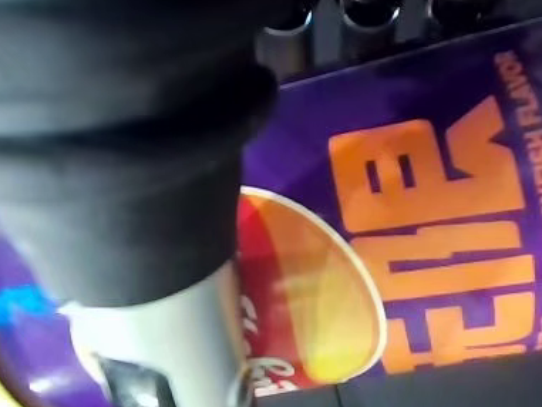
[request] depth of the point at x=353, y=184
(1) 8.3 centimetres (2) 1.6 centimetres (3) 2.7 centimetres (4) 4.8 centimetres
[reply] 1
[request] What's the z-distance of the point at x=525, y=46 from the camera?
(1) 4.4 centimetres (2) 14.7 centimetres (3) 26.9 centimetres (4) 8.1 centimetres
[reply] 4
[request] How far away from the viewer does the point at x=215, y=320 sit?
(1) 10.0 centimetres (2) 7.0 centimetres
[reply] 2
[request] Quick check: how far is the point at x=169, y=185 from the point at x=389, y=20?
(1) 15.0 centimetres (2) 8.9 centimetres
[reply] 2
